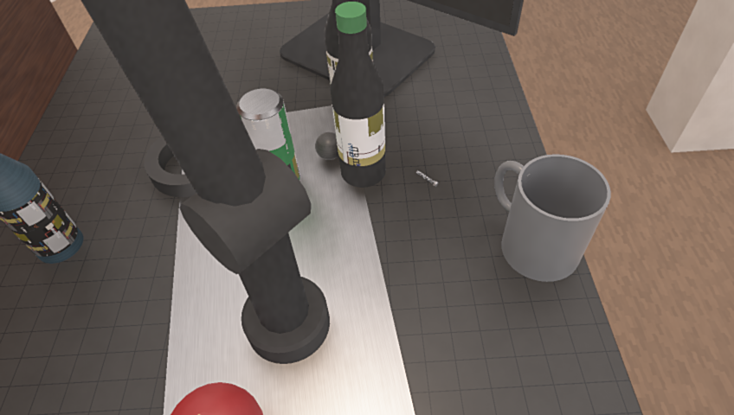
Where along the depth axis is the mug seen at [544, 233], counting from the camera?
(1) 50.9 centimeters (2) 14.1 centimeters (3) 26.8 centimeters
1
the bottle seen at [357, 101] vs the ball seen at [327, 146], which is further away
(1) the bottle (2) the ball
2
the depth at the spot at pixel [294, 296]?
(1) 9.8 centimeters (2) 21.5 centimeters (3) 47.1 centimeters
3
